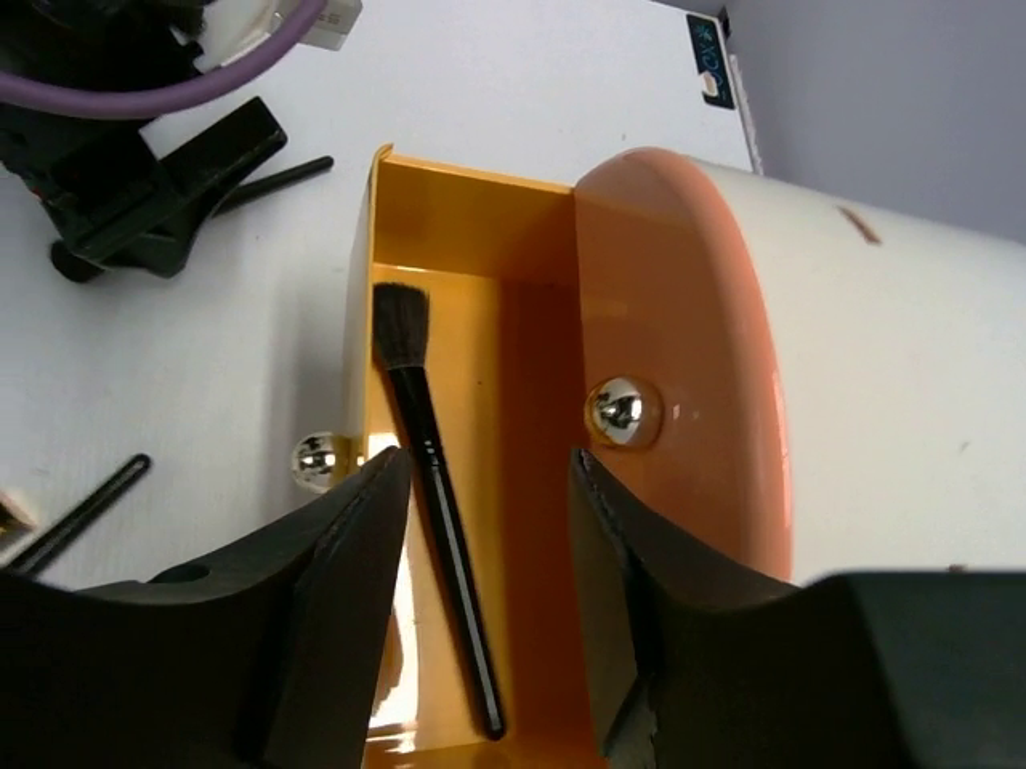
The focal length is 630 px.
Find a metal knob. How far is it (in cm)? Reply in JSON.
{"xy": [626, 407], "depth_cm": 17.8}
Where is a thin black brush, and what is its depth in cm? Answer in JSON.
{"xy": [401, 305], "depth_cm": 26.8}
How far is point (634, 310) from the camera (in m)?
0.197
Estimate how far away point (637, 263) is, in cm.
19.8
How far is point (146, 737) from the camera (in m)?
0.050
